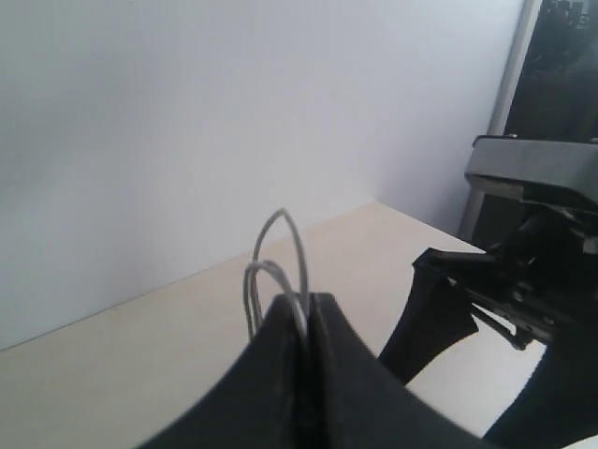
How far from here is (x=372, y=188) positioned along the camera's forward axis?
1096 mm

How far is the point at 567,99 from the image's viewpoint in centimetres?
259.1

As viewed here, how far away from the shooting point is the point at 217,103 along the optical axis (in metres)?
0.685

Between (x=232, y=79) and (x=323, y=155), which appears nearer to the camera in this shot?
(x=232, y=79)

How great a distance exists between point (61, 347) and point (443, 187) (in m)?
1.086

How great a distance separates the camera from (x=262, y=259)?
2.816 feet

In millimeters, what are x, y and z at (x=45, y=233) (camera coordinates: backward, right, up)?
(-582, -317, -11)

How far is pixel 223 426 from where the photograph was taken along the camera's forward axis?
0.065 meters

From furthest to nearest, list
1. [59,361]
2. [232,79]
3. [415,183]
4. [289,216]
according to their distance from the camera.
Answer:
[415,183] → [289,216] → [232,79] → [59,361]

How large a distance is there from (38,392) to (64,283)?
139 millimetres

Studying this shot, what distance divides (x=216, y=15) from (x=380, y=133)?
1.659ft

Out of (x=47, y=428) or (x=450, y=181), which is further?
(x=450, y=181)

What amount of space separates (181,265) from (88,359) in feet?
0.674

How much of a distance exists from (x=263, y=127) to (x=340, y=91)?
0.638ft

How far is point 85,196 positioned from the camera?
59.8 centimetres

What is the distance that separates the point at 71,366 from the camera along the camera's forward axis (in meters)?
0.598

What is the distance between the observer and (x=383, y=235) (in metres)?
0.985

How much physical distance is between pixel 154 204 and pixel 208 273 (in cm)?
17.7

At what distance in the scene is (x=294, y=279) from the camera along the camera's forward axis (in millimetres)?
810

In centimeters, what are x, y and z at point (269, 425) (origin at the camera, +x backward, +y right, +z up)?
(-6.5, -0.4, -2.7)

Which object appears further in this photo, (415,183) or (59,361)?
(415,183)

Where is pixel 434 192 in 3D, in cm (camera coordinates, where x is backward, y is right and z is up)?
(-134.3, 39.5, 9.3)

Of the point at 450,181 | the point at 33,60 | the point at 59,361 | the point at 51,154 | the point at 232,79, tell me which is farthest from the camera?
the point at 450,181
